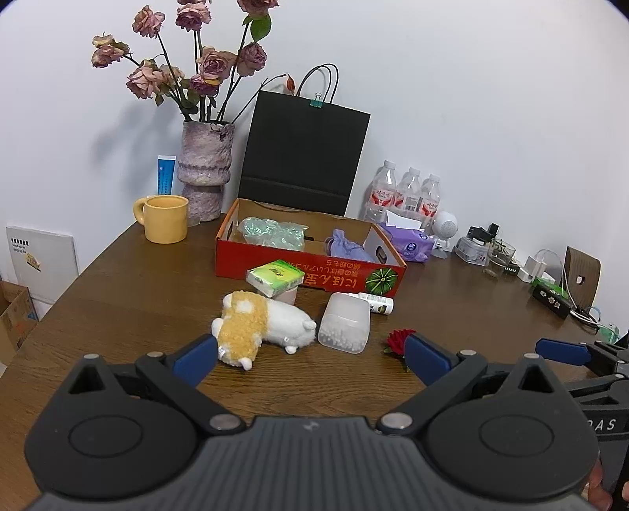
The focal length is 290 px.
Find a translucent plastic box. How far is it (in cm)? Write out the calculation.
Location: (344, 329)
Opposite edges: (323, 316), (369, 330)
Span in the image = sqrt((369 - 323)**2 + (330 - 316)**2) = 48 px
True span ~ 6.5 cm
Depth = focal length * true span / span in the image = 290 * 6.5 / 48 = 39.3 cm
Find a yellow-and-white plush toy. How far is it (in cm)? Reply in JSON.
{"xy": [252, 318], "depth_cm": 33.0}
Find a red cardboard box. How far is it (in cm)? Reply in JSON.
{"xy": [330, 274], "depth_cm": 49.7}
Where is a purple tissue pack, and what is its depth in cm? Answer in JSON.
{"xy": [411, 243], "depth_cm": 70.2}
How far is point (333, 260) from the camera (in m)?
0.483
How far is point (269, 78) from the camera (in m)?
0.631
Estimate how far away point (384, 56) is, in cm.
61.8
